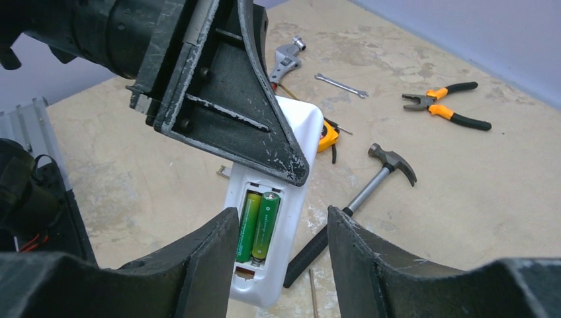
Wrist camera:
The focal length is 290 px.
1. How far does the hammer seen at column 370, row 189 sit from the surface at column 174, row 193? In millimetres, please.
about 283mm
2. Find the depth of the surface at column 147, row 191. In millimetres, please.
about 428mm
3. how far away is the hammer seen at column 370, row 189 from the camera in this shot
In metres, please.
about 0.39m
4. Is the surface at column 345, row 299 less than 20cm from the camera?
yes
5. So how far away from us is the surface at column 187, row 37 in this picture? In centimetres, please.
about 15cm
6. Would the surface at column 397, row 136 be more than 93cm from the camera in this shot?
no
